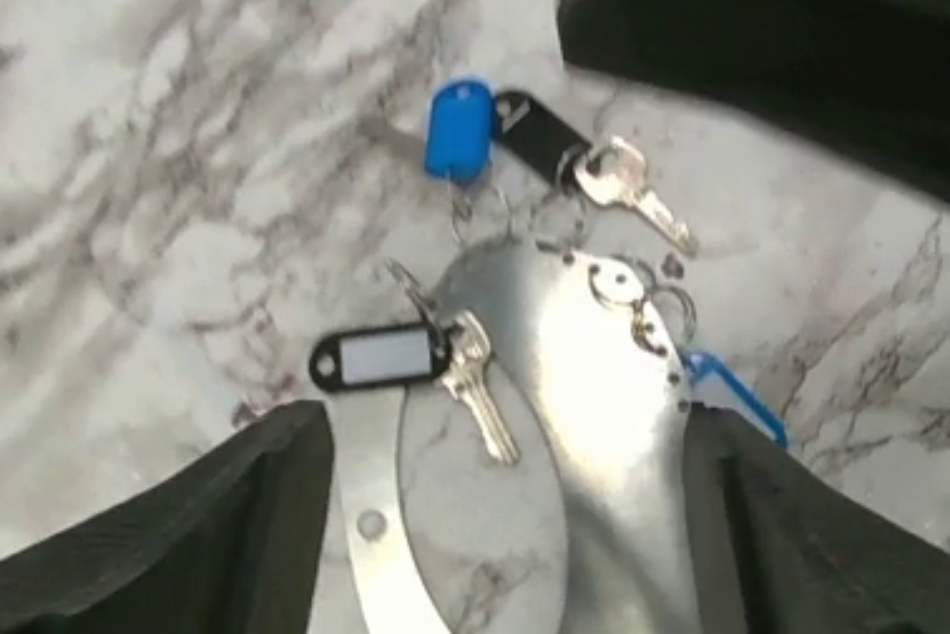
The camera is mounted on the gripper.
[request] A caption banner slides in from one edge of the photo. From which edge, bottom or top, must it come to cover the black-tag key at pixel x=380, y=361 before the blue-tag key at pixel x=458, y=129?
A: bottom B: top
[reply] A: bottom
[request] Sweeping a ruler's edge top-to-bottom across the picture, which object does it meet first, the blue-tag key at pixel x=458, y=129 or the black-tag key at pixel x=380, y=361?
A: the blue-tag key B: the black-tag key
[reply] A: the blue-tag key
